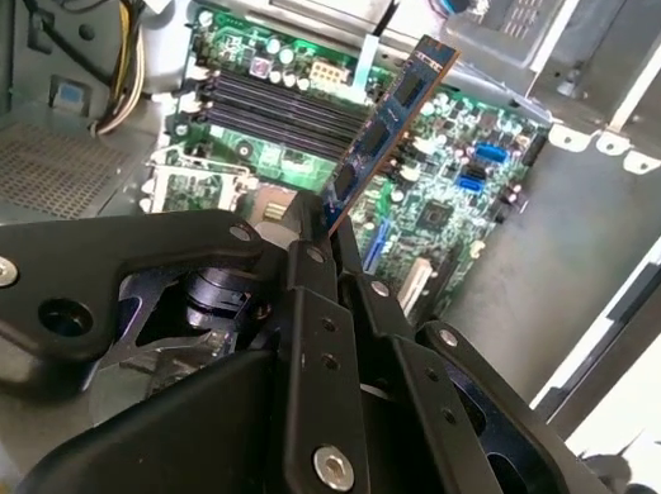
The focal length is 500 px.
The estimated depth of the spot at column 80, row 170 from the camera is 0.266m.
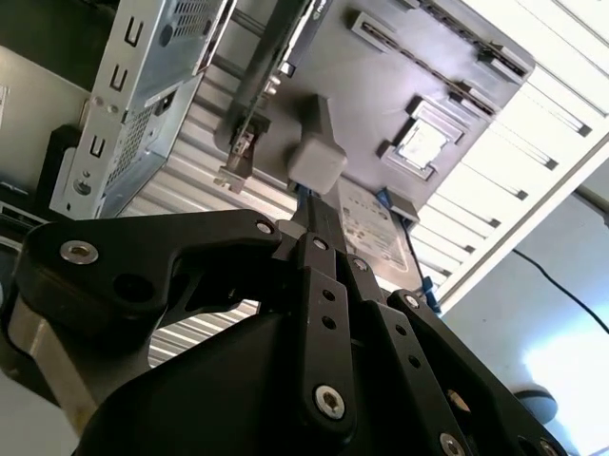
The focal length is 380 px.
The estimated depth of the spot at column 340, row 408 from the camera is 0.062m.
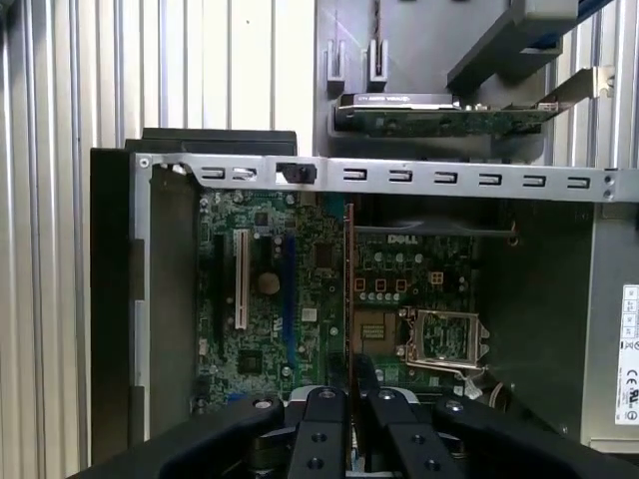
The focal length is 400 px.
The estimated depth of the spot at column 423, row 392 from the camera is 0.358m.
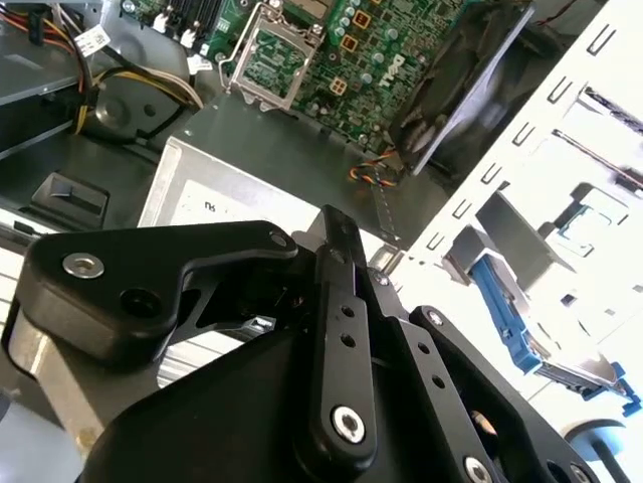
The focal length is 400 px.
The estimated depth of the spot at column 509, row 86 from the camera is 0.186m.
